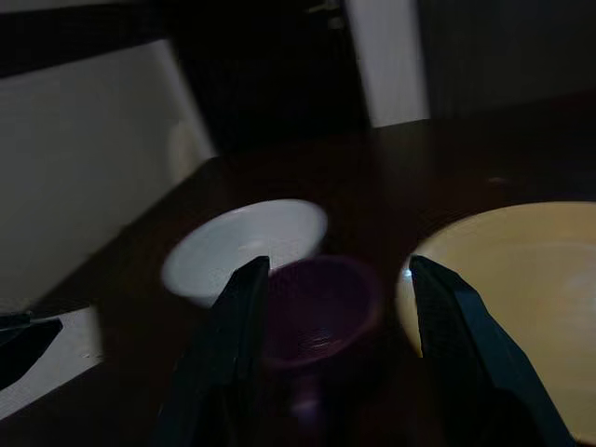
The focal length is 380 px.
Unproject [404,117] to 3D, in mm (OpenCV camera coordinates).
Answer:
(224, -211, 790)

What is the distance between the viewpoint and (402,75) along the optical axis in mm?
761

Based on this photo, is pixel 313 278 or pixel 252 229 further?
pixel 252 229

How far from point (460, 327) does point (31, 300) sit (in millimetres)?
602

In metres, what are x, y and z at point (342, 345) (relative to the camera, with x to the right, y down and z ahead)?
(0.023, 0.066, 0.195)

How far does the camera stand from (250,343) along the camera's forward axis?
0.250 ft

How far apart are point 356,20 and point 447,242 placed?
1.987 feet

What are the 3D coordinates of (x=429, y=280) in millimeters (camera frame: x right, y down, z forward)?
(33, 15, 93)

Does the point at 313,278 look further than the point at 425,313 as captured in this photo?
Yes

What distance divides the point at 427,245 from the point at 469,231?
0.038 meters

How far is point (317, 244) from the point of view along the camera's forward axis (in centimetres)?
35.1

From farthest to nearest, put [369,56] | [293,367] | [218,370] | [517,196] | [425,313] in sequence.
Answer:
[369,56]
[517,196]
[293,367]
[425,313]
[218,370]

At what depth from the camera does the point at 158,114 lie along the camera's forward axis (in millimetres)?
846

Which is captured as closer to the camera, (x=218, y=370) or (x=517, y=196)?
(x=218, y=370)

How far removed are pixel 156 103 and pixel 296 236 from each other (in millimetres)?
623

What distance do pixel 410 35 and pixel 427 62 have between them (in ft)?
0.208

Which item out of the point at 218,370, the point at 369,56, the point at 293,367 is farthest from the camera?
the point at 369,56

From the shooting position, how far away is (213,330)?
3.03 inches

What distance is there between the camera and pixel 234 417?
0.067 metres

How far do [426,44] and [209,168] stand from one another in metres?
0.504

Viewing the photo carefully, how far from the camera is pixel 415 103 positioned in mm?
775

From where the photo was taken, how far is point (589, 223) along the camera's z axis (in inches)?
10.67

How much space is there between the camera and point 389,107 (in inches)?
30.94
